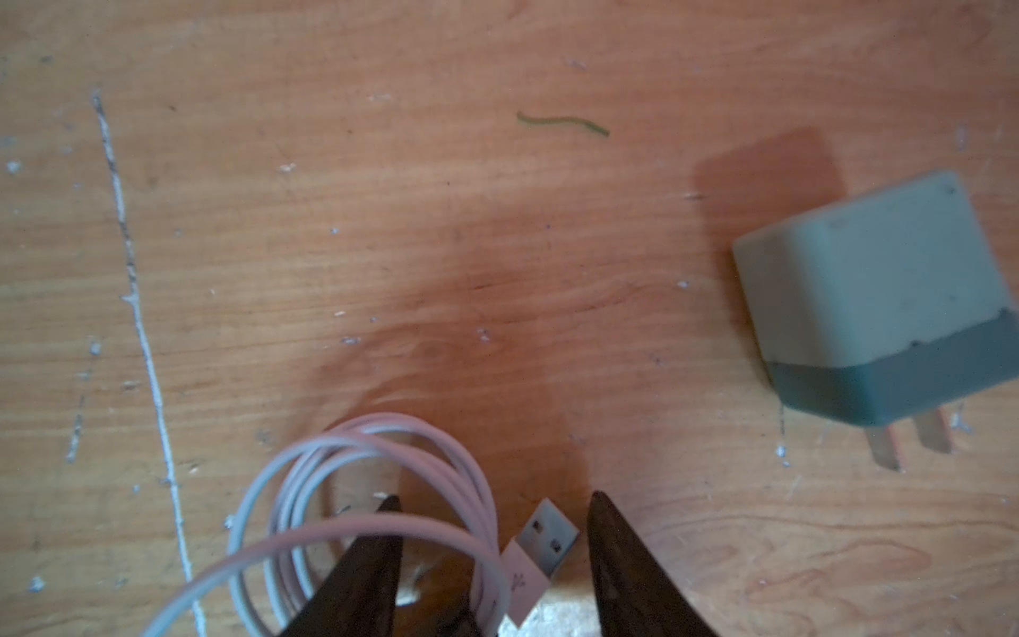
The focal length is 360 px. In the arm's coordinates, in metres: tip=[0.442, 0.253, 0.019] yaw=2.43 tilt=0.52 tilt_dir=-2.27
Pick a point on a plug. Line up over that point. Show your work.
Plug: pixel (535, 551)
Going straight down, the gripper lands at: (500, 513)
Gap right in the image ≈ 0.010 m
Gap up in the image ≈ -0.010 m
Image right, in the arm's axes = (cos(yaw), sin(yaw)) = (cos(2.43), sin(2.43)) = (-0.757, 0.653)
Image up, in the arm's axes = (-sin(yaw), cos(yaw)) = (-0.653, -0.757)
Move = gap right * image right + gap up * image up = 0.010 * (-0.757, 0.653) + (-0.010) * (-0.653, -0.757) = (-0.001, 0.014) m
New position = tip + move = (0.442, 0.253) + (-0.001, 0.014) = (0.441, 0.267) m
Length of the move = sqrt((-0.001)^2 + 0.014^2) = 0.014 m
Lined up already (within 0.02 m)? 0.014 < 0.02, so yes
